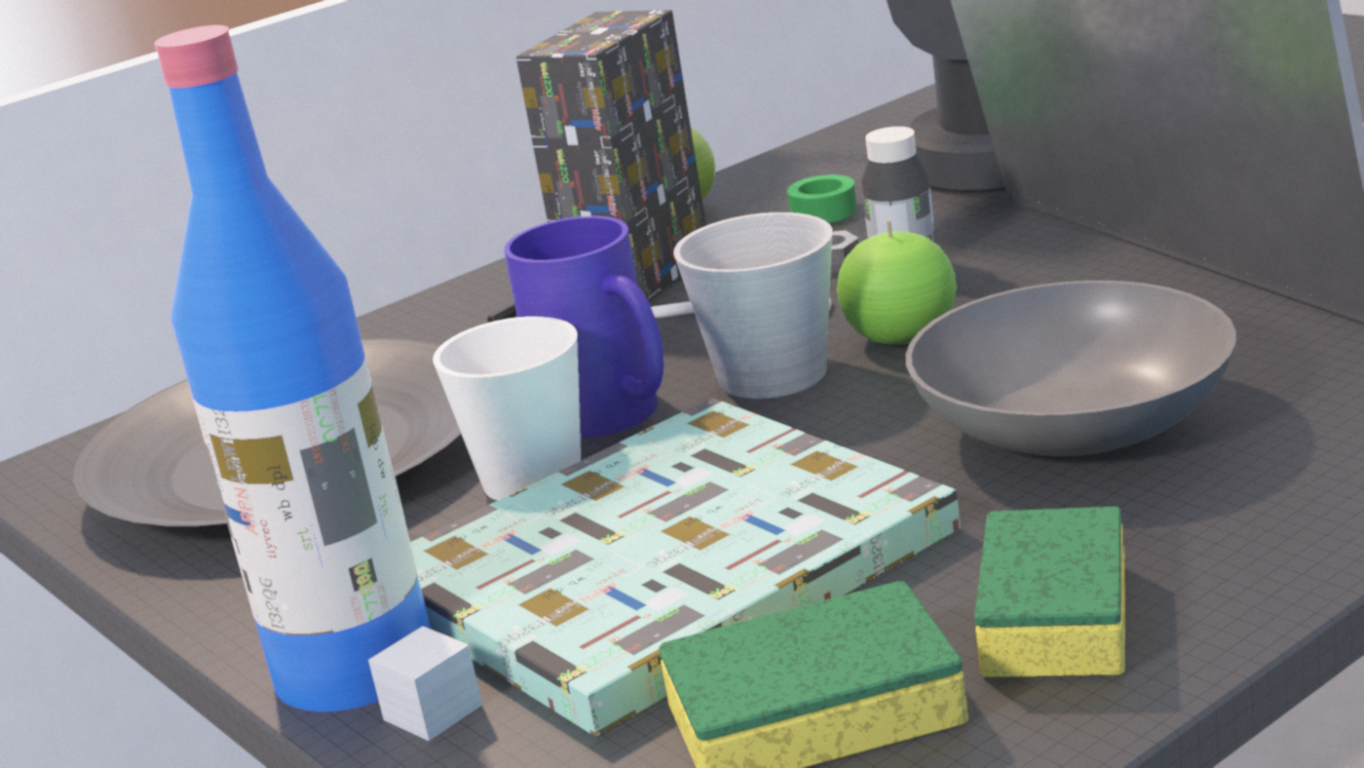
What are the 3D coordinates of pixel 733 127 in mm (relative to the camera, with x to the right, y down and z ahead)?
(48, -243, 1861)

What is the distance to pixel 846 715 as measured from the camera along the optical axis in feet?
2.569

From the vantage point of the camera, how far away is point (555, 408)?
3.364 ft

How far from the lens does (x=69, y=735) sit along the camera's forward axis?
1.574 meters

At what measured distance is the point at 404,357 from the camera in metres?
1.210

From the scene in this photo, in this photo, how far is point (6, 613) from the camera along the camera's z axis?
1.517 m

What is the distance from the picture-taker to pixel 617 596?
0.894m

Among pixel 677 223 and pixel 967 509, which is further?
pixel 677 223

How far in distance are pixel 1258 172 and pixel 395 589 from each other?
54.0 cm

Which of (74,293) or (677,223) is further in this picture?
(74,293)

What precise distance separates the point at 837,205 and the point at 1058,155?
16.9cm

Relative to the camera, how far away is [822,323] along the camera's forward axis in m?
1.113

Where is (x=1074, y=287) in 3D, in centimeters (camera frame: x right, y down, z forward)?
(21.6, -5.3, 108.5)

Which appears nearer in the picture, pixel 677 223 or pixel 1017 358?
pixel 1017 358

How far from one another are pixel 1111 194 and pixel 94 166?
0.752m

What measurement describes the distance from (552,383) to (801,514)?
0.159 meters

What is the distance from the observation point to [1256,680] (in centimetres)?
80.1
